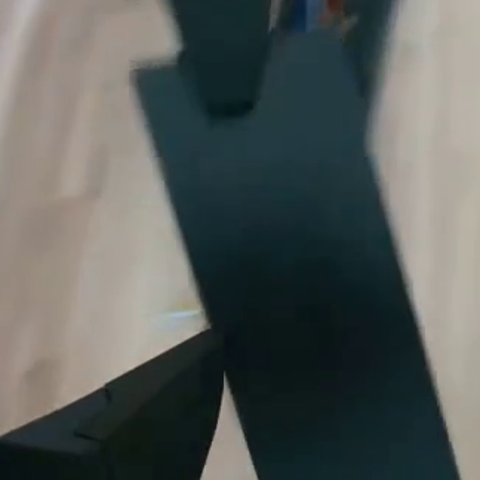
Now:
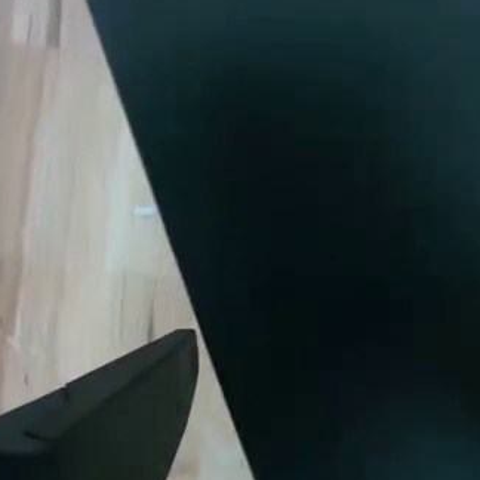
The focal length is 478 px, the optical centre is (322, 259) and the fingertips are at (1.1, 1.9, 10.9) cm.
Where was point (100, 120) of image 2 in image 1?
[131, 249]
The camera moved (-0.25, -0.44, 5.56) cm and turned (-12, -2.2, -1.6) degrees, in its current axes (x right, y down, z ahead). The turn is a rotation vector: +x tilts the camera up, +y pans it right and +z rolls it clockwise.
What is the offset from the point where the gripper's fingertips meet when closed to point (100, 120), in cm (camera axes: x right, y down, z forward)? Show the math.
In image 1: (131, 249)
Lens distortion: small
Corrected for the turn = (131, 249) rotated by (12, 2.2, 1.6) degrees = (149, 143)
Parallax in x = 149 − 100 = 49 px
Pixels from centre = 149 − 322 = -173 px
Depth = (focal length × move right − pixels from centre × move ahead) ÷ parallax = (478 × (-0.25) − (-173) × 5.56) ÷ 49 = (-119.5 − (-961.88)) ÷ 49 = 842.38 ÷ 49 = 17.2 cm
Right of the camera = (x − centre x) × depth ÷ focal length = (100 − 322) × 17.2 ÷ 478 = -8.0 cm
Down from the camera = (y − centre y) × depth ÷ focal length = (120 − 259) × 17.2 ÷ 478 = -5.0 cm
Offset = (right, down, depth) − fingertips = (-8.0, -5.0, 17.2) − (1.1, 1.9, 10.9) = (-9.1, -6.9, 6.3) cm
Between the fingers? no
